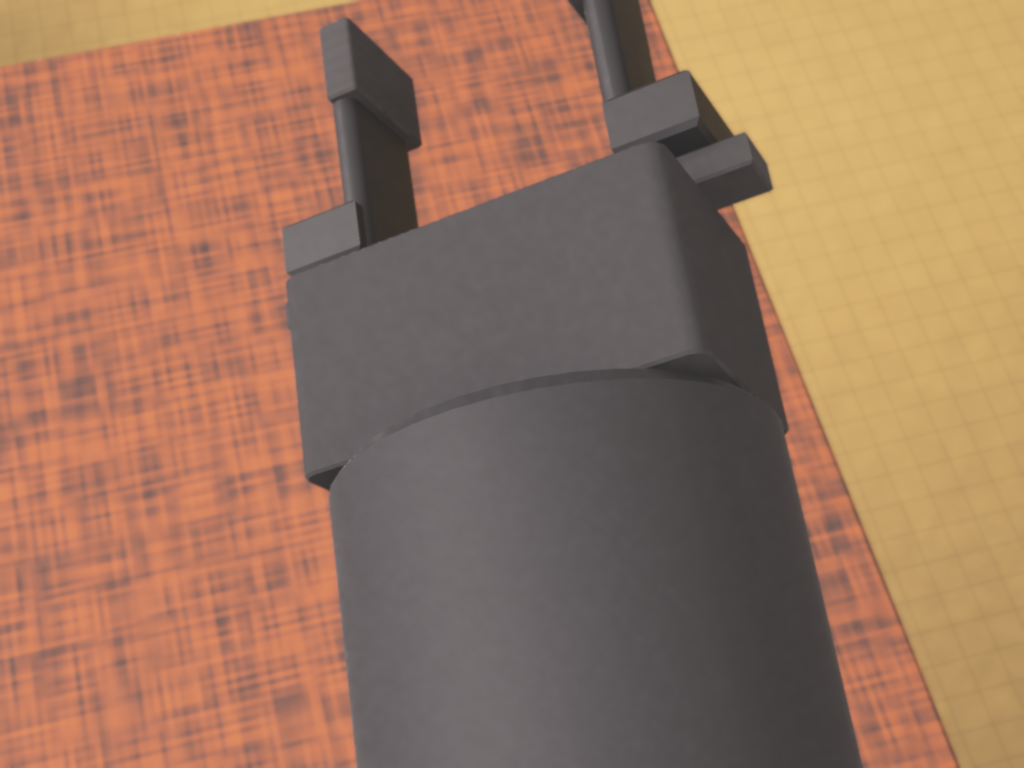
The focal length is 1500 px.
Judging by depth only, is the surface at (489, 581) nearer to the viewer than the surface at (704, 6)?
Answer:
Yes
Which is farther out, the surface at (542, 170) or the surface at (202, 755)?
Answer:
The surface at (542, 170)
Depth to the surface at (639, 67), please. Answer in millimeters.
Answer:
260 millimetres
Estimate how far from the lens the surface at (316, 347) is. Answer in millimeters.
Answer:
244 millimetres
